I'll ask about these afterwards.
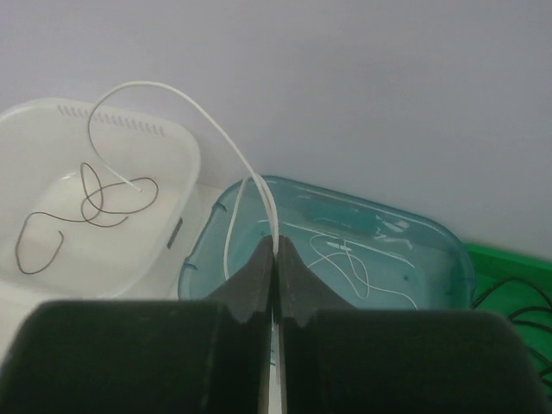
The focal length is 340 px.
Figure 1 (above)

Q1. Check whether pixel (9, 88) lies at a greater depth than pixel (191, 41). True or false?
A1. true

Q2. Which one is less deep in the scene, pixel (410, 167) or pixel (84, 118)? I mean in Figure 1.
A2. Pixel (410, 167), it seems.

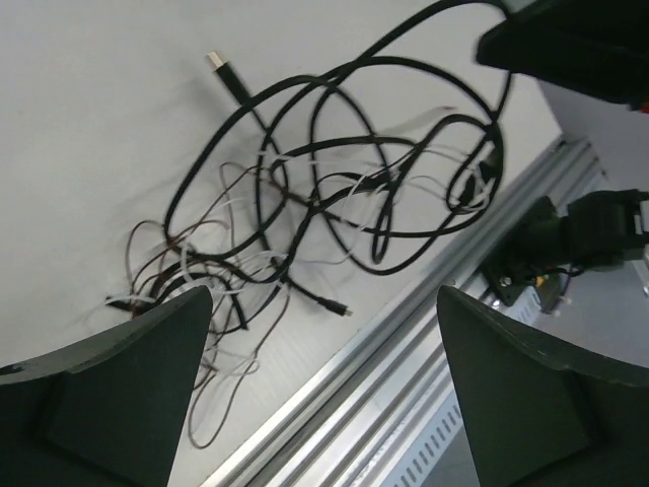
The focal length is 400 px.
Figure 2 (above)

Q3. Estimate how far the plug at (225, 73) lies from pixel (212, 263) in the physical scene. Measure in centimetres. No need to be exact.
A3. Approximately 16 cm.

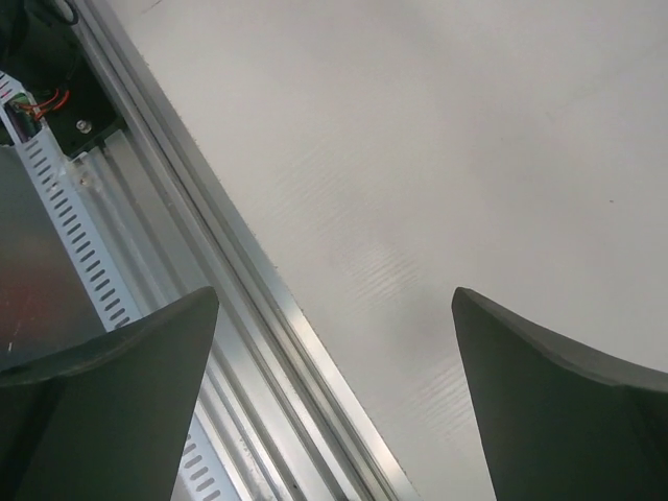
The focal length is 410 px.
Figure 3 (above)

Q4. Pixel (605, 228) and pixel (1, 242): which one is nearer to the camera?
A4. Pixel (605, 228) sits closer.

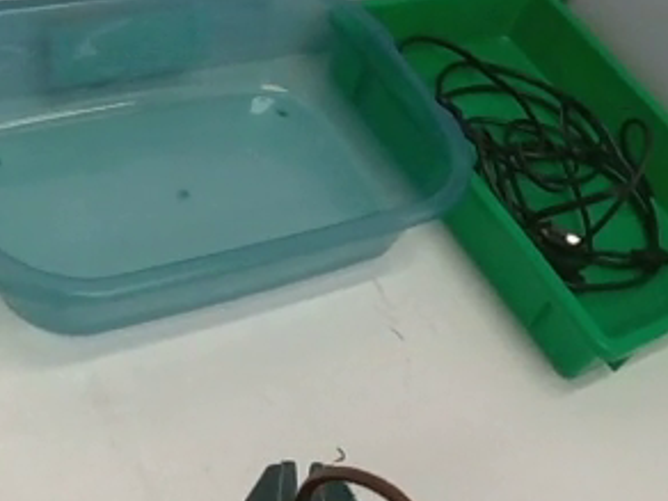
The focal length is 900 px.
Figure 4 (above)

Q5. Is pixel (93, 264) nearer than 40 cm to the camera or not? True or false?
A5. false

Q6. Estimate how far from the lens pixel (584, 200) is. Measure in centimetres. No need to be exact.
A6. 76 cm from the camera.

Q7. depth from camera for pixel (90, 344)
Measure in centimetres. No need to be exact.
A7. About 56 cm.

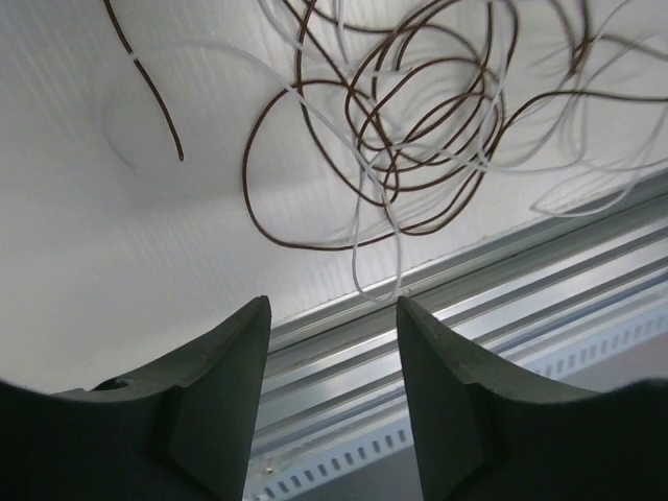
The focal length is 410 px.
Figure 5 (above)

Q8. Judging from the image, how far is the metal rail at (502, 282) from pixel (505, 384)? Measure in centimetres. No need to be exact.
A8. I get 22 cm.

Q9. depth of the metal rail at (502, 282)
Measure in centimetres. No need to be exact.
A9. Looks like 27 cm.

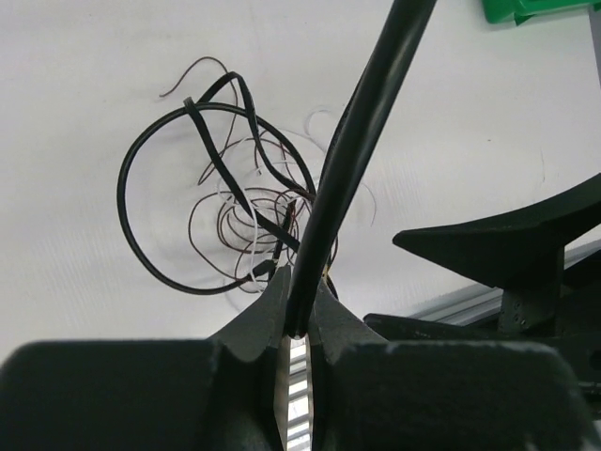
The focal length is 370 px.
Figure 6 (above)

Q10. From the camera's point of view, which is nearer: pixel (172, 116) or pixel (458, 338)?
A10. Closer: pixel (458, 338)

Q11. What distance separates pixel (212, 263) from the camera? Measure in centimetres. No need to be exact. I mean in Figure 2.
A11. Somewhere near 34 cm.

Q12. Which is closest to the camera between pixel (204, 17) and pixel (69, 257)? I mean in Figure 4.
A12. Pixel (69, 257), it seems.

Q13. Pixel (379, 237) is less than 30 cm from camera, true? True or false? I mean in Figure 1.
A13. false

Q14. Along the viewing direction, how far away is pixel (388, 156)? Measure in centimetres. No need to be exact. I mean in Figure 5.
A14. About 21 cm.

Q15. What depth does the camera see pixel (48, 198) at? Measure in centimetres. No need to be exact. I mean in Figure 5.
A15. I'd say 17 cm.

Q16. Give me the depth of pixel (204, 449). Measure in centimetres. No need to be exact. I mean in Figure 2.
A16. Approximately 31 cm.

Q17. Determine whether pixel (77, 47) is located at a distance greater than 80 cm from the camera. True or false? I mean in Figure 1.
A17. false

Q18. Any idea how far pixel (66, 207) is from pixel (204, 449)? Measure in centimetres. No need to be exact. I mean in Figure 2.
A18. roughly 21 cm

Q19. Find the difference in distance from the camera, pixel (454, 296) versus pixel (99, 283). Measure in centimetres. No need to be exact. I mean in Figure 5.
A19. Estimated 7 cm.

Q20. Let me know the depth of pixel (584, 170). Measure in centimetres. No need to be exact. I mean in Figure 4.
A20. Estimated at 82 cm.

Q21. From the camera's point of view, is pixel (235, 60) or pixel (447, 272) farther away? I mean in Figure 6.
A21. Pixel (447, 272) is more distant.

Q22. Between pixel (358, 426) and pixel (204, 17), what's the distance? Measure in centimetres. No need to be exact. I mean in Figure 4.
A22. 34 cm

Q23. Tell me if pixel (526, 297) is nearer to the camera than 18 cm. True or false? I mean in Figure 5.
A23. false

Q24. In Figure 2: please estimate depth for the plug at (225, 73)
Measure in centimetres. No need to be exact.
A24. I'd estimate 33 cm.

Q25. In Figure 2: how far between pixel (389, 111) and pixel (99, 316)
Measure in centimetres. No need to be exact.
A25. Approximately 37 cm.

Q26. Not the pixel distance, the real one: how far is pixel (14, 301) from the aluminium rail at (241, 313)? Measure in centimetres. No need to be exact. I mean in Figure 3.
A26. About 24 cm, straight-line.

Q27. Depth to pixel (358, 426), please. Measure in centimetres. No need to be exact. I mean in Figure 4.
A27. Depth: 58 cm.

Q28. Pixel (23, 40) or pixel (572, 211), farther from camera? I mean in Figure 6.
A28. That would be pixel (23, 40).

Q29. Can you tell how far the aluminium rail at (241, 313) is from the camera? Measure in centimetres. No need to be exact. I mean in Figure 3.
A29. Close to 36 cm.

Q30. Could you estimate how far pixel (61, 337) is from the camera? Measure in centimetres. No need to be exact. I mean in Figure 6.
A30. About 35 cm from the camera.

